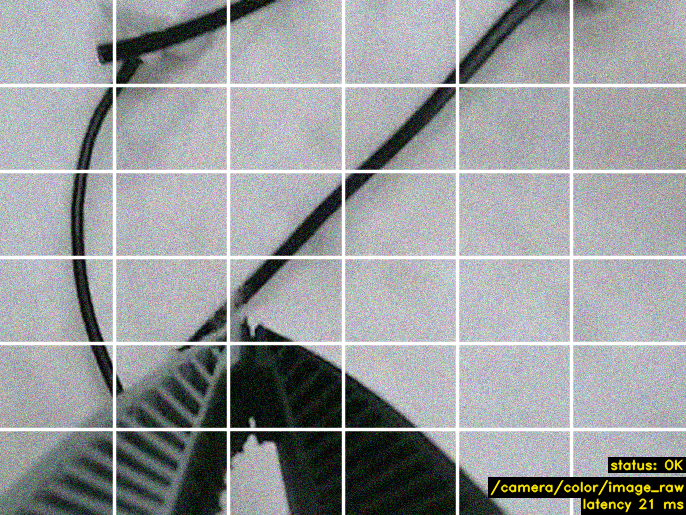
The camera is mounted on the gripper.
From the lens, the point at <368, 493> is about 98 millimeters away.
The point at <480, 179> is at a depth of 157 millimeters.
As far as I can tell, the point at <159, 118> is 171 millimeters from the camera.
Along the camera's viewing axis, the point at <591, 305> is 149 millimeters out.
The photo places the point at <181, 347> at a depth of 156 millimeters.
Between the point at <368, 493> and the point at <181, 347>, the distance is 71 millimeters.
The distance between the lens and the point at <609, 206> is 153 millimeters.
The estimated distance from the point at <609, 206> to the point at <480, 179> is 26 millimeters.
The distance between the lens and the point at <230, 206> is 164 millimeters.
